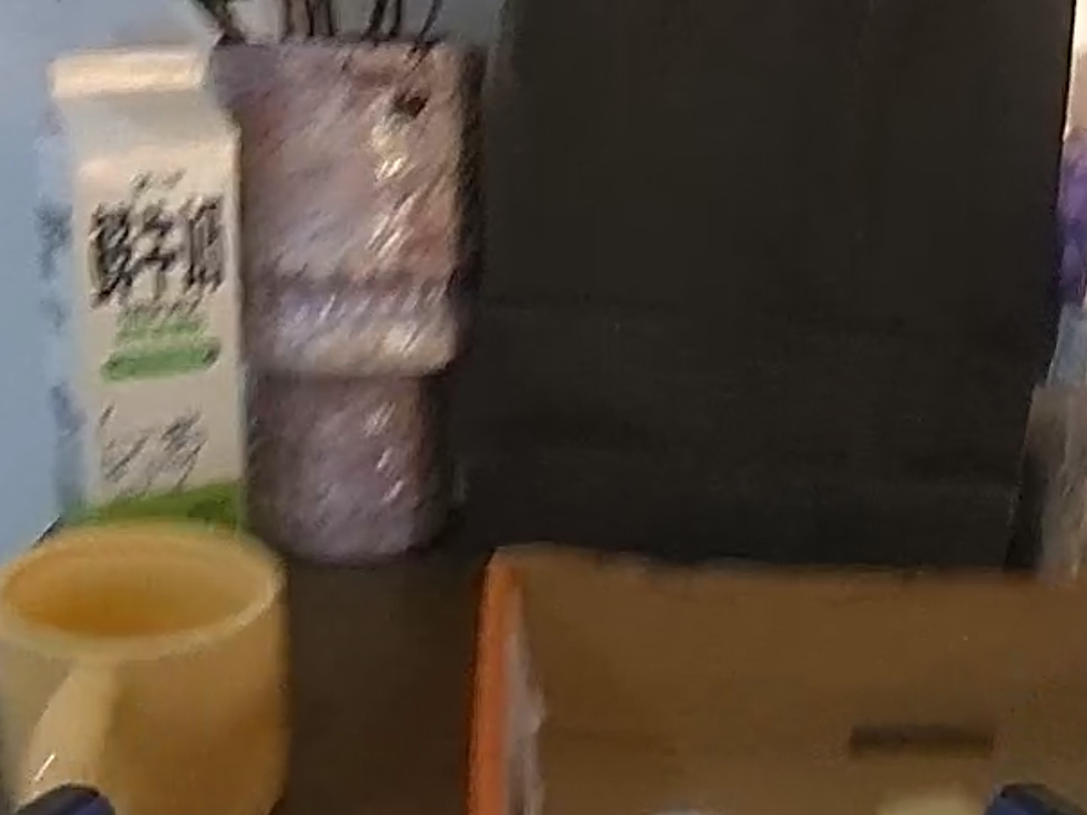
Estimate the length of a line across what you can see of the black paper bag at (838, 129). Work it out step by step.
Real span ~ 25.6 cm
Edges: (484, 101), (1059, 147)
Apparent span = sqrt((1059 - 484)**2 + (147 - 101)**2) = 577 px
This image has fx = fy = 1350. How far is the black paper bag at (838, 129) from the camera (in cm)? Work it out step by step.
Depth = focal length * real span / apparent span = 1350 * 25.6 / 577 = 59.9 cm
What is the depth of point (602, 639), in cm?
47.9
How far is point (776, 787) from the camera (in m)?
0.467
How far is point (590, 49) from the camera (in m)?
0.567
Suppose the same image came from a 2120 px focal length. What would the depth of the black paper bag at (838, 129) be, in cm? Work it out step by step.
Depth = focal length * real span / apparent span = 2120 * 25.6 / 577 = 94.1 cm
